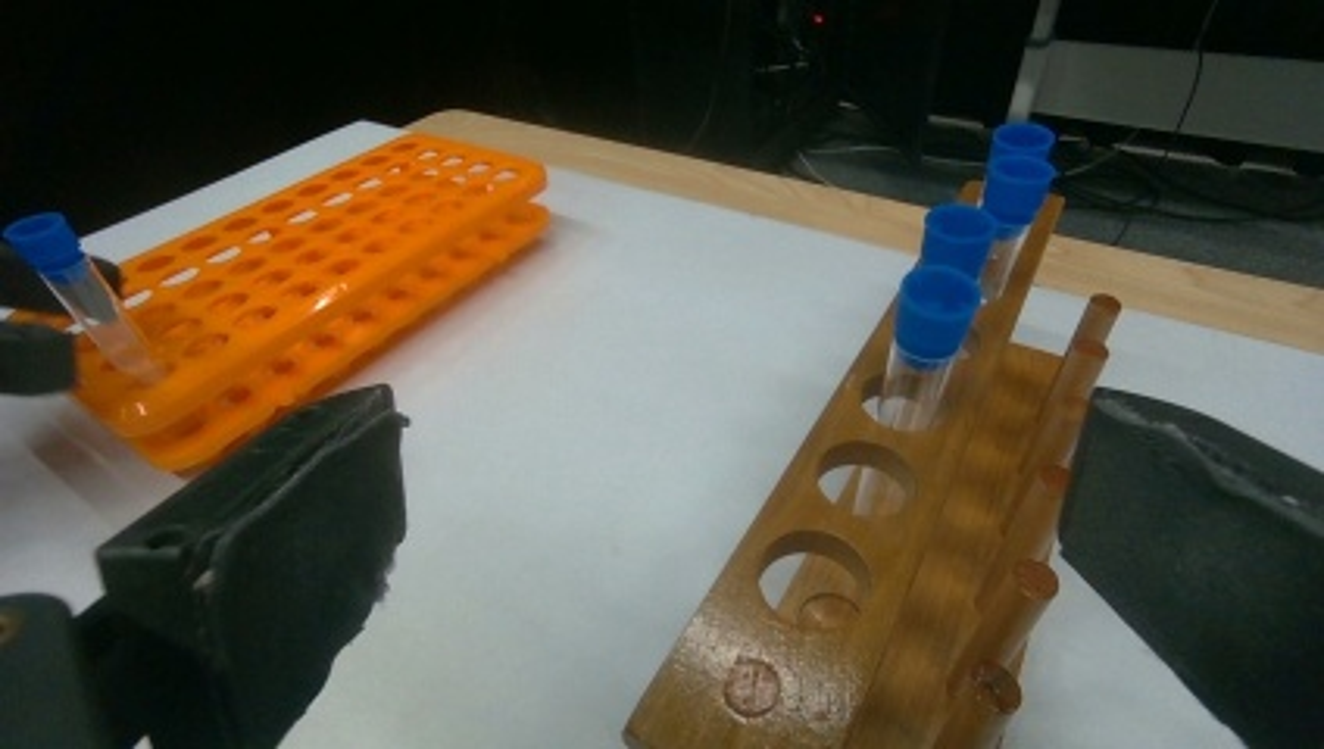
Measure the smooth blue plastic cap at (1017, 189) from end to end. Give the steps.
Physical span ≈ 1.9 cm
Edge pixels: (1010, 224), (1024, 157)
Apparent span = √((1024 - 1010)² + (224 - 157)²) = 68 px
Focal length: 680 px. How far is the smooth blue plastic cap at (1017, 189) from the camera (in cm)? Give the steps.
Distance = focal length × physical span / apparent span = 680 × 1.9 / 68 = 19.0 cm
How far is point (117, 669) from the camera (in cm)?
5.5
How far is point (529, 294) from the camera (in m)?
0.377
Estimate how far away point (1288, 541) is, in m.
0.060
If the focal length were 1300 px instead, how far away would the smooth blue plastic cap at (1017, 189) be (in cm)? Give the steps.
Distance = focal length × physical span / apparent span = 1300 × 1.9 / 68 = 36.3 cm
